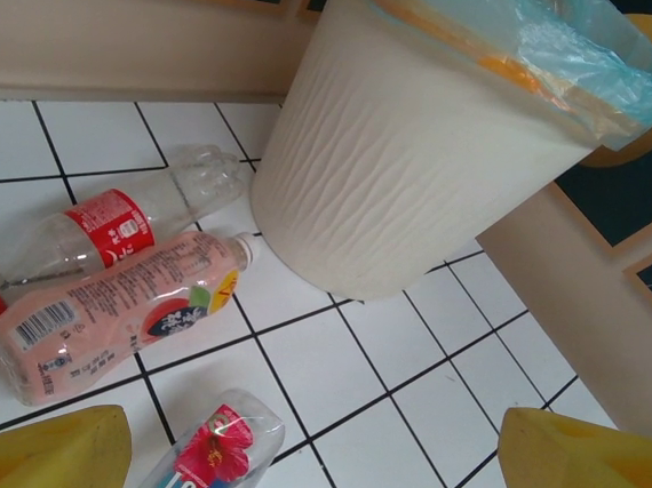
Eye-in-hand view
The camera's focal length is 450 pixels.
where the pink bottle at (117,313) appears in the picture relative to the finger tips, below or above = Above
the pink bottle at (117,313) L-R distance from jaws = Left by 5 inches
